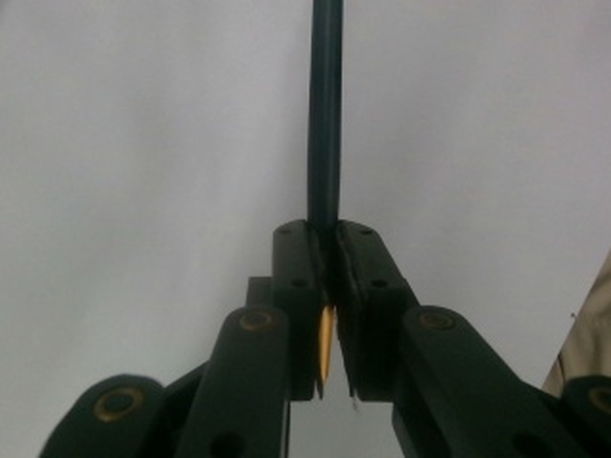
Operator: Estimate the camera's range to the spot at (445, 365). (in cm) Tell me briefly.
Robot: That's 5.9 cm.
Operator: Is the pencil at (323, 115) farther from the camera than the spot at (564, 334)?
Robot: Nope
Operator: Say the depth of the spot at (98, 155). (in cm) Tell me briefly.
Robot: Roughly 15.0 cm.
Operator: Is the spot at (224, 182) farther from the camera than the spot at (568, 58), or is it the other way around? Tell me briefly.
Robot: Probably the spot at (568, 58).
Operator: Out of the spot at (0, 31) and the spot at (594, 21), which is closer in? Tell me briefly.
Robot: The spot at (0, 31) is closer.
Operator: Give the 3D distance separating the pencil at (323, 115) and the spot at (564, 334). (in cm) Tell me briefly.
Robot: Close to 18.3 cm.
